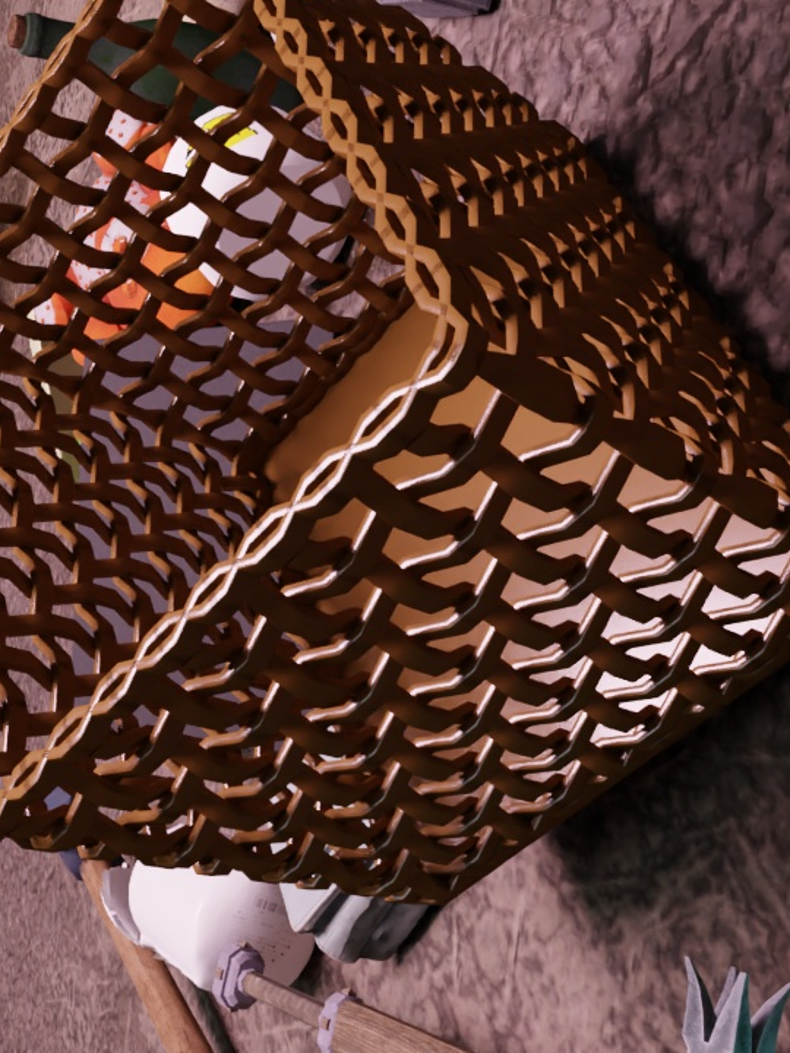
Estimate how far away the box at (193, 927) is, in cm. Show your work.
Endpoints: (113, 921), (312, 940)
Real size ~ 11.3 cm
Size in pixels = sqrt((312 - 113)**2 + (940 - 921)**2) = 200 px
Focal length ~ 1340 px
Distance from the camera = focal length * real size / size in pixels = 1340 * 11.3 / 200 = 75.7 cm
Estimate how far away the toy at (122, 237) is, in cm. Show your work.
Endpoints: (158, 125), (80, 363)
Real size ~ 16.3 cm
Size in pixels = sqrt((158 - 80)**2 + (363 - 125)**2) = 250 px
Distance from the camera = focal length * real size / size in pixels = 1340 * 16.3 / 250 = 87.4 cm
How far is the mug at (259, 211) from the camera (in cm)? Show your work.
Endpoints: (234, 108), (235, 298)
Real size ~ 10.3 cm
Size in pixels = sqrt((235 - 234)**2 + (298 - 108)**2) = 190 px
Distance from the camera = focal length * real size / size in pixels = 1340 * 10.3 / 190 = 72.6 cm
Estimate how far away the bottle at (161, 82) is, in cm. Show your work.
Endpoints: (24, 13), (290, 109)
Real size ~ 16.2 cm
Size in pixels = sqrt((290 - 24)**2 + (109 - 13)**2) = 283 px
Distance from the camera = focal length * real size / size in pixels = 1340 * 16.2 / 283 = 76.7 cm
